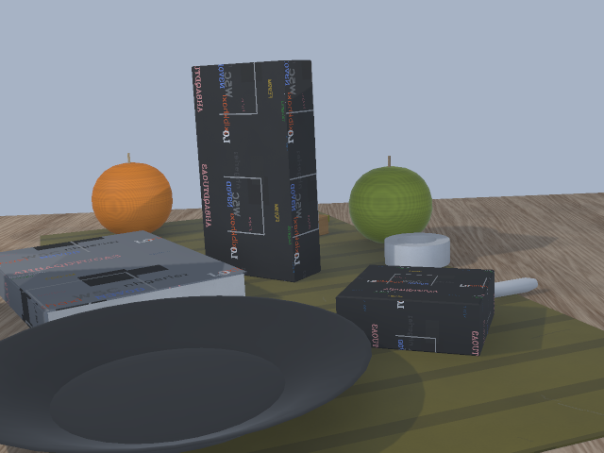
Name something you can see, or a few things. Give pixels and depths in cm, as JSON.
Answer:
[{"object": "box", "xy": [421, 308], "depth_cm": 41.4}, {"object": "plate", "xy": [173, 373], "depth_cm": 39.5}]

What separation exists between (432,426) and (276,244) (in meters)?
0.268

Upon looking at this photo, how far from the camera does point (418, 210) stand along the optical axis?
2.159 feet

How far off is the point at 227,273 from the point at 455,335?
0.177 meters

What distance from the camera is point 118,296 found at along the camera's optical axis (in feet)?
1.562

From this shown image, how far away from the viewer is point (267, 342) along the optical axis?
42.3cm

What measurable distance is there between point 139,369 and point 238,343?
2.29 inches

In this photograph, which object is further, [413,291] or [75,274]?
[75,274]

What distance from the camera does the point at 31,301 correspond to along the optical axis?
47.9cm

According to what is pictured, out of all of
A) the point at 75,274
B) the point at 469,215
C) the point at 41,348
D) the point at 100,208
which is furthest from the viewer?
the point at 469,215

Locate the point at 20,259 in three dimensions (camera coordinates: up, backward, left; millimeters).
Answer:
(-26, -597, 224)

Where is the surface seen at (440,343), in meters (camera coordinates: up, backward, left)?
(-0.064, -0.414, -0.076)

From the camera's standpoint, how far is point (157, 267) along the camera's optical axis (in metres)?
0.548

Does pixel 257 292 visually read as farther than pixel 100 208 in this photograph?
No

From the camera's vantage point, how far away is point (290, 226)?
566 millimetres

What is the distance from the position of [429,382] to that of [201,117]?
1.017 ft

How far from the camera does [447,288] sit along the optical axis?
0.434 meters

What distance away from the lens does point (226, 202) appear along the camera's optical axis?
0.599 metres
